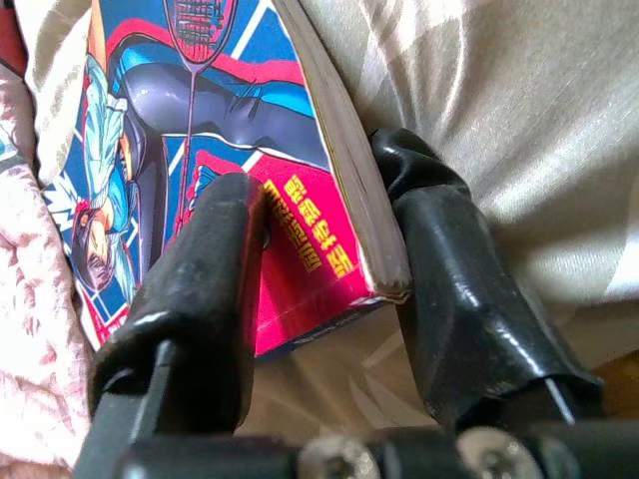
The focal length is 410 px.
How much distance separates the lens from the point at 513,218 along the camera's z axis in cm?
8.2

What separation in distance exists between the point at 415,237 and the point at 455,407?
1.13 inches

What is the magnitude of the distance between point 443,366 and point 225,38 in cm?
10.1

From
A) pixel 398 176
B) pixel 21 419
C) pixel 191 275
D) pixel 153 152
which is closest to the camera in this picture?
pixel 191 275

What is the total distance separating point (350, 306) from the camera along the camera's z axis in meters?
0.078

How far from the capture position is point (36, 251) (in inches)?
10.03

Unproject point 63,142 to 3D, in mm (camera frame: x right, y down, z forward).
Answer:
(-148, -55, 232)

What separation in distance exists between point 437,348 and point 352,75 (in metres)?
0.070

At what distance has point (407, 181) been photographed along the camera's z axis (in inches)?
3.25

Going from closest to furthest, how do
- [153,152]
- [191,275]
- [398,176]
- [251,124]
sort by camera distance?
1. [191,275]
2. [398,176]
3. [251,124]
4. [153,152]

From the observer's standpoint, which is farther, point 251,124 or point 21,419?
point 21,419

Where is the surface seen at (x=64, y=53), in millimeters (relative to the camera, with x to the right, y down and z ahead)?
(-126, -92, 198)

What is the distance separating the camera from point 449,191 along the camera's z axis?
0.078 meters

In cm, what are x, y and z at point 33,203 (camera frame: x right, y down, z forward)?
(-18.2, -2.1, 25.5)

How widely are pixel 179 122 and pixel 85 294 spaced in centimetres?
14.1

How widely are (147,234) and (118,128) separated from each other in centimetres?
5.1

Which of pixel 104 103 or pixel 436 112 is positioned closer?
pixel 436 112

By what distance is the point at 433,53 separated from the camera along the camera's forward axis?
8.4 cm

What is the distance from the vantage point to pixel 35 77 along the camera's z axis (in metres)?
0.224

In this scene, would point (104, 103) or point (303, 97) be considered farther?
point (104, 103)

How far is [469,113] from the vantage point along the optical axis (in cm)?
8.5

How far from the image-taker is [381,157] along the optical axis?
88 millimetres

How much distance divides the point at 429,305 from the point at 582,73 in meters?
0.051
